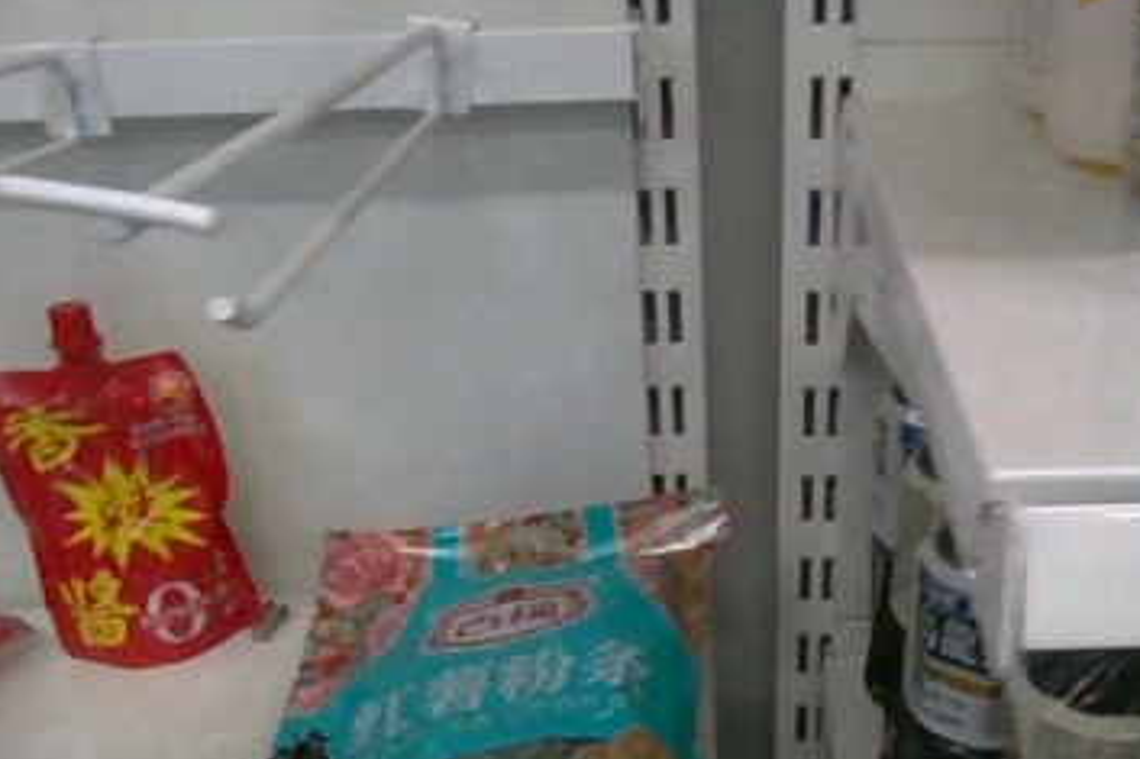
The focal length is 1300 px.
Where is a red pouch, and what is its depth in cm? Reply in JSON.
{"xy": [121, 511], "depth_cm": 58.5}
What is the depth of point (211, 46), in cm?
51.0
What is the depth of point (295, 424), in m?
0.625
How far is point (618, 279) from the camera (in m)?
0.604
